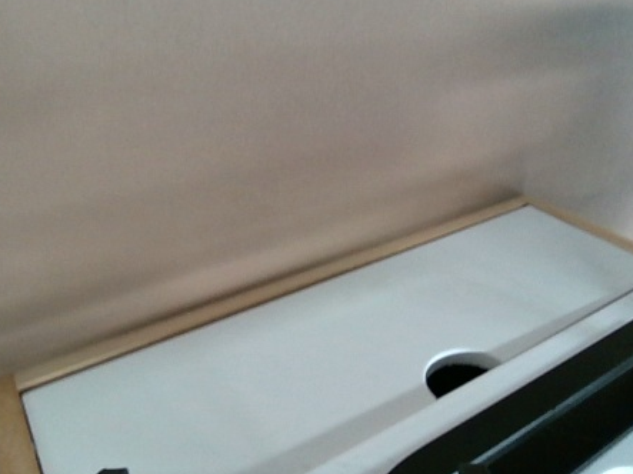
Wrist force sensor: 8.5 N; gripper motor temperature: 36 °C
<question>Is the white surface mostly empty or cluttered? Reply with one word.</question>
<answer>Empty</answer>
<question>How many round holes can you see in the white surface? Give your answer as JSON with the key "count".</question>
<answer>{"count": 1}</answer>
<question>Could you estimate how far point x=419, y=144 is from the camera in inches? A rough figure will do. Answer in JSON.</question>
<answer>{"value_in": 12}</answer>
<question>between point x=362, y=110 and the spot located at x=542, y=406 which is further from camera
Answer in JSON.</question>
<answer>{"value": "point x=362, y=110"}</answer>
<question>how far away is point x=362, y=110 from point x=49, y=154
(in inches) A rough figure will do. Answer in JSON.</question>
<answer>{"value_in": 6}</answer>
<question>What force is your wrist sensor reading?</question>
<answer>It reads 8.5 N.</answer>
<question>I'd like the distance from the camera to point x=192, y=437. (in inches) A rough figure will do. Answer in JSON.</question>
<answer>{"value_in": 8}</answer>
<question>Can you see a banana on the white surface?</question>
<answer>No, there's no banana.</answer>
